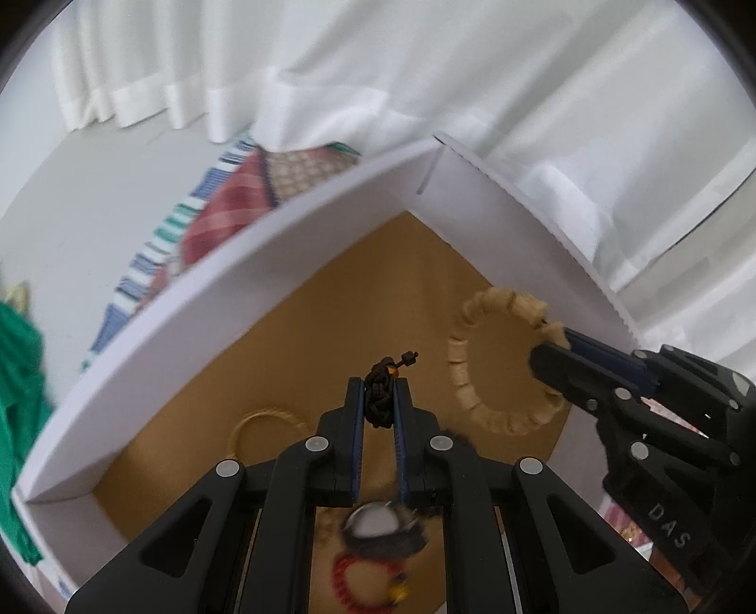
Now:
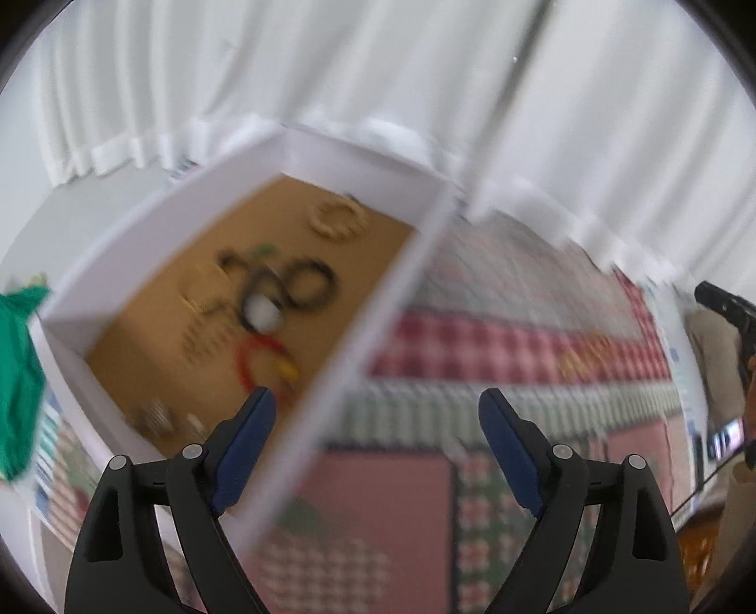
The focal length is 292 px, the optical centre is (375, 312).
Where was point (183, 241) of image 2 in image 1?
[231, 338]
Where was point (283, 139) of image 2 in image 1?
[426, 164]
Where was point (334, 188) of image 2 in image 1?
[486, 269]
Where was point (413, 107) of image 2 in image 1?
[608, 174]
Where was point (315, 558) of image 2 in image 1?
out of view
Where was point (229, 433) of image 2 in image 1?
on the gripper
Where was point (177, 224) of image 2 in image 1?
[221, 324]
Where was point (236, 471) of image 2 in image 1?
on the gripper
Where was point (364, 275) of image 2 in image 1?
[509, 453]
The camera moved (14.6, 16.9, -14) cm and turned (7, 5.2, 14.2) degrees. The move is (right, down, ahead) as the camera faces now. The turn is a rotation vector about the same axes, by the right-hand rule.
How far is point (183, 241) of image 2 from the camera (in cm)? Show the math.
Match in image 1: (231, 338)
Lens distortion: too large to triangulate
Depth by eye: about 32.6 cm
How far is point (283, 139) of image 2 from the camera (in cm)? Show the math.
Match in image 1: (426, 164)
Lens distortion: too large to triangulate
Depth by eye: about 39.9 cm
